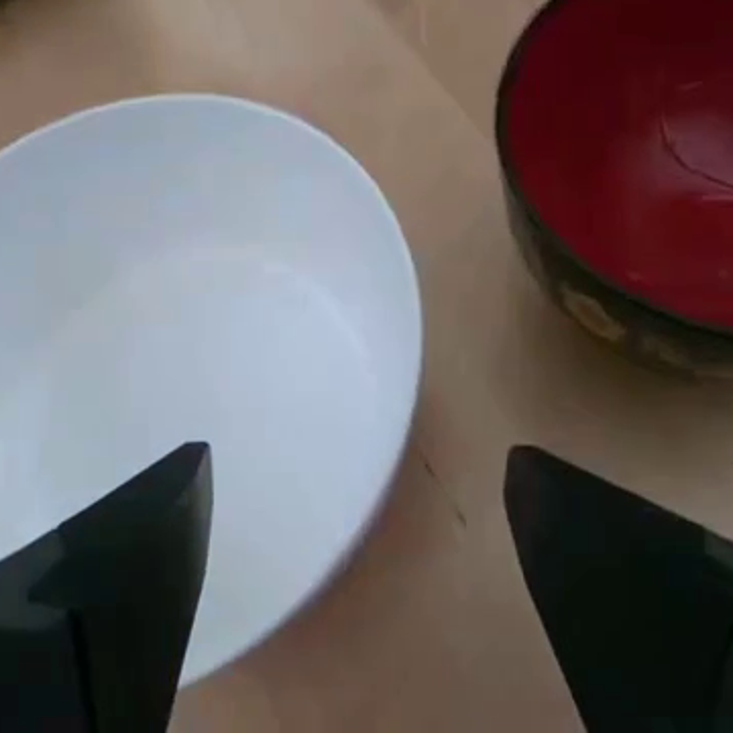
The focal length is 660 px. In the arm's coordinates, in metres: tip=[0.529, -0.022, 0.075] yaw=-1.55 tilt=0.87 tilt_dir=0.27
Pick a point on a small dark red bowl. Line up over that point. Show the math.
Small dark red bowl: at (729, 133)
Where the gripper would land: (431, 563)
Error right in the image: about 0.091 m
Error up in the image: about 0.100 m
Image right, in the arm's axes = (cos(yaw), sin(yaw)) = (cos(-1.55), sin(-1.55)) = (0.021, -1.000)
Image up, in the arm's axes = (-sin(yaw), cos(yaw)) = (1.000, 0.021)
Move = error right * image right + error up * image up = 0.091 * (0.021, -1.000) + 0.100 * (1.000, 0.021) = (0.102, -0.089) m
New position = tip + move = (0.529, -0.022) + (0.102, -0.089) = (0.631, -0.111) m
Length of the move = sqrt(0.102^2 + (-0.089)^2) = 0.135 m
Lined up to begin with (within 0.02 m)? 0.135 >= 0.02, so no
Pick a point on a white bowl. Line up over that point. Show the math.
White bowl: at (141, 296)
Where the gripper would land: (431, 563)
Error right in the image: about -0.091 m
Error up in the image: about 0.093 m
Image right, in the arm's axes = (cos(yaw), sin(yaw)) = (cos(-1.55), sin(-1.55)) = (0.021, -1.000)
Image up, in the arm's axes = (-sin(yaw), cos(yaw)) = (1.000, 0.021)
Move = error right * image right + error up * image up = -0.091 * (0.021, -1.000) + 0.093 * (1.000, 0.021) = (0.091, 0.093) m
New position = tip + move = (0.529, -0.022) + (0.091, 0.093) = (0.620, 0.071) m
Length of the move = sqrt(0.091^2 + 0.093^2) = 0.130 m
Lined up to begin with (within 0.02 m)? 0.130 >= 0.02, so no
